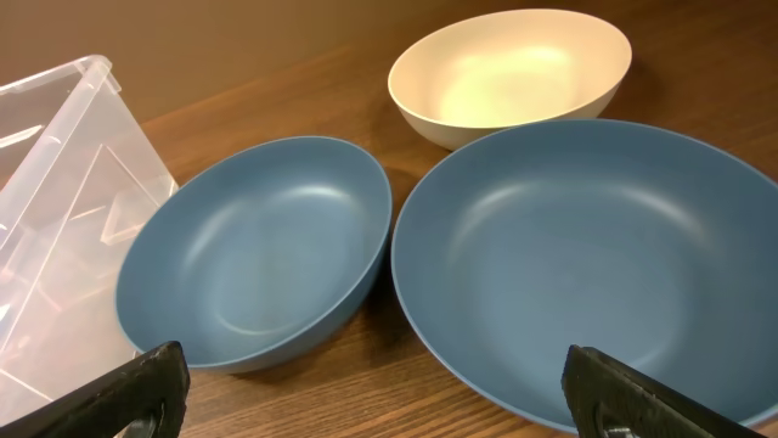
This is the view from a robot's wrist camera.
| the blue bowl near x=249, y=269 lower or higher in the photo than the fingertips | higher |
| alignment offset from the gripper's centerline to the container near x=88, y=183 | 21.3 cm to the left, then 2.2 cm down |
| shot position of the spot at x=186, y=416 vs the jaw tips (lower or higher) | lower |
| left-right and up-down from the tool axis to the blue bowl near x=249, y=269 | 10.8 cm to the left, then 9.5 cm down |
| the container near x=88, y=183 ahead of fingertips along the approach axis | 19.0 cm |
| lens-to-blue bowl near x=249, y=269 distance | 31.1 cm |
